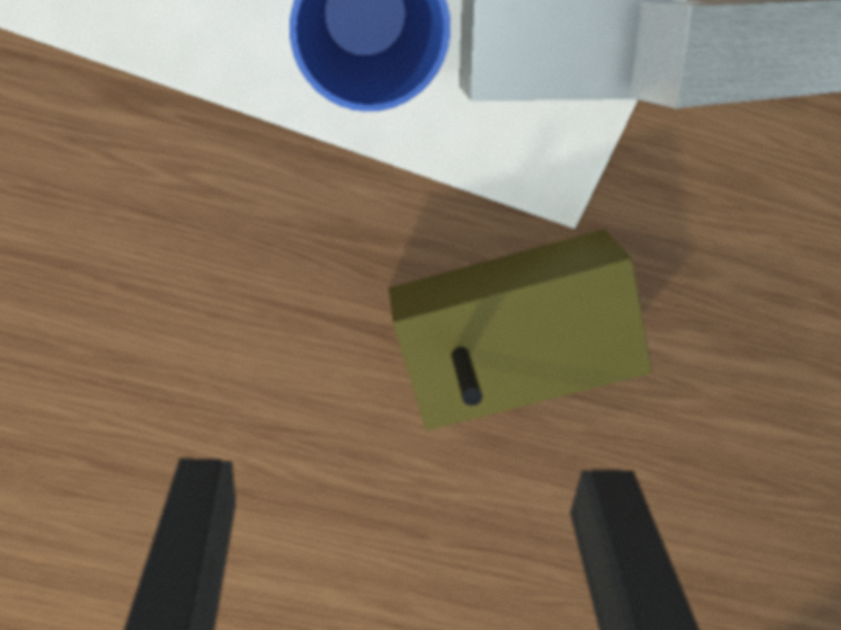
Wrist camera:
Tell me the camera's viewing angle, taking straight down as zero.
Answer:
26 deg
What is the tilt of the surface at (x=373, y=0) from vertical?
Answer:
90 deg
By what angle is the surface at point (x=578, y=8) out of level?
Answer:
0 deg
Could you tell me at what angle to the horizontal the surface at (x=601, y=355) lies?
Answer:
0 deg
